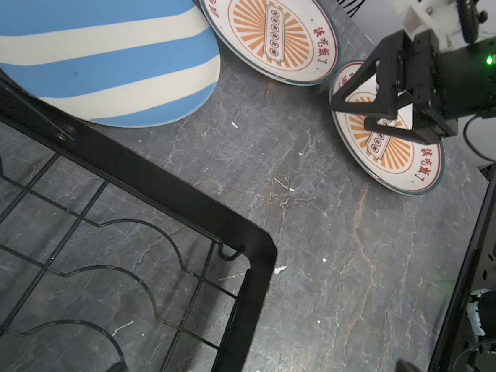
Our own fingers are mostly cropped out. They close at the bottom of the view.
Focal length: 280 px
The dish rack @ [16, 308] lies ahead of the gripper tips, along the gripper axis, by 0.068 metres.
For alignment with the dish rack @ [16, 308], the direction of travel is left.
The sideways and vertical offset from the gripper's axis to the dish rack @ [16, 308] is 0.154 metres to the left and 0.041 metres down.
